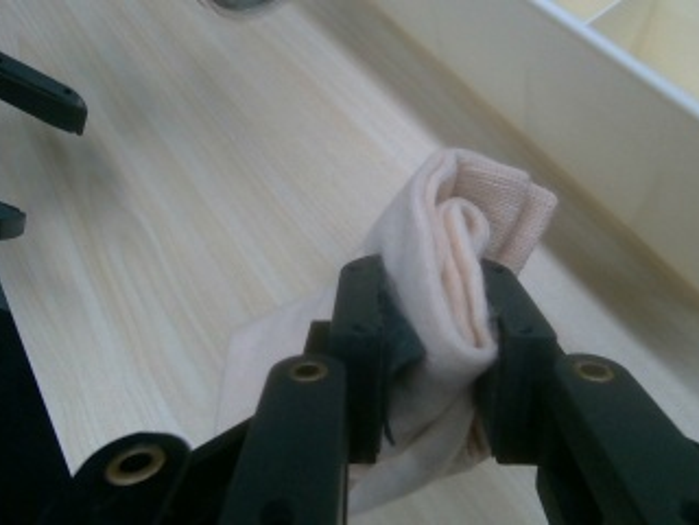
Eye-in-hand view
whether the rolled pale pink sock @ 461,263 is farther from the viewer than the surface at 322,462
yep

Is it the surface at 328,399 or the surface at 306,57 that's farther from the camera?
the surface at 306,57

Tell me the distance from the viewpoint to the surface at 459,257.
roughly 8.9 centimeters

Which of the surface at 212,110 and the surface at 105,425 is at the front, depth-wise?
the surface at 105,425

What's the camera's distance to the surface at 545,88?
roughly 15.5 centimeters

